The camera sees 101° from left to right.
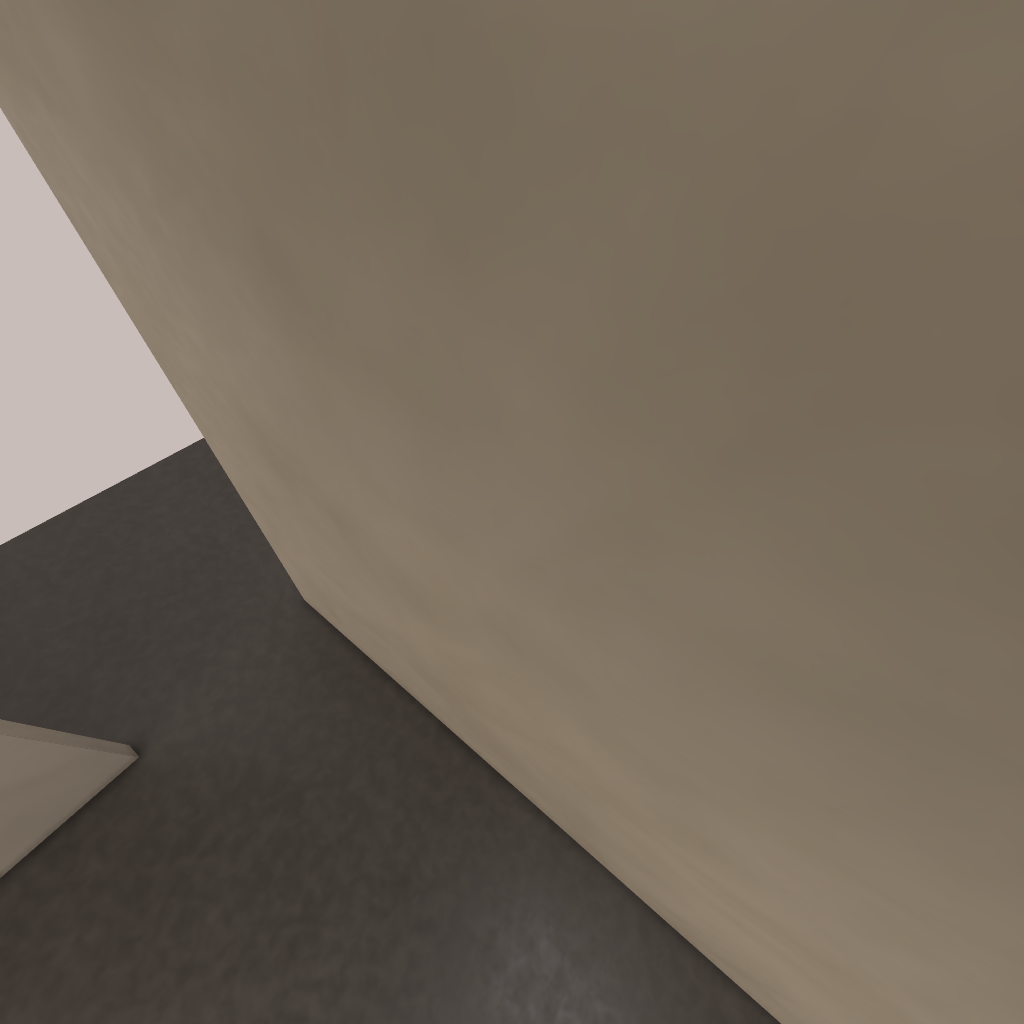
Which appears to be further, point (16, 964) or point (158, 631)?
point (158, 631)

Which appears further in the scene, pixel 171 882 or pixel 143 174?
pixel 171 882

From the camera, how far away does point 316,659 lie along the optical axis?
5.554ft

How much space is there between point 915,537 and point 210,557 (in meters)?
2.262

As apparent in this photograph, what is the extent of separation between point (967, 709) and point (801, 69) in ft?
1.101

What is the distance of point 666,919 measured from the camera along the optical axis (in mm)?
1374

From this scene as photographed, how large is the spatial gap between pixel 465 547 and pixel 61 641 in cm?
200.8

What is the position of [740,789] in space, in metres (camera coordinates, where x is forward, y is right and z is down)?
(0.489, 0.265, 0.322)

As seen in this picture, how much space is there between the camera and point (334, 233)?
319 mm

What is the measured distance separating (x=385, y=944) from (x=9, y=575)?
1990 millimetres

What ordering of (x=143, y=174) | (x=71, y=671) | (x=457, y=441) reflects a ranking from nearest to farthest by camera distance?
1. (x=457, y=441)
2. (x=143, y=174)
3. (x=71, y=671)

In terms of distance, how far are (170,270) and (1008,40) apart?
730 millimetres

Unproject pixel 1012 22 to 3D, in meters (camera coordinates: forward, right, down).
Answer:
(0.114, 0.135, -0.132)

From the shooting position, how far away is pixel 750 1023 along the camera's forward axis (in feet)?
4.259

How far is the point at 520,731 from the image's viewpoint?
0.958 meters

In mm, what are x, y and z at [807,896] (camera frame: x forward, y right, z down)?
(567, 398, 518)

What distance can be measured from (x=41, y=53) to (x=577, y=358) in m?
0.616

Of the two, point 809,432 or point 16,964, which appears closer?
point 809,432

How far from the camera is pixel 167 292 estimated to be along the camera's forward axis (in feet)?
1.925

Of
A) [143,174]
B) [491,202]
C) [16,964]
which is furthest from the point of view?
[16,964]

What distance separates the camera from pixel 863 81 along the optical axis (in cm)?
13.4

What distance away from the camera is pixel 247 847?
1347 mm

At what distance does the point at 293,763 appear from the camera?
58.62 inches
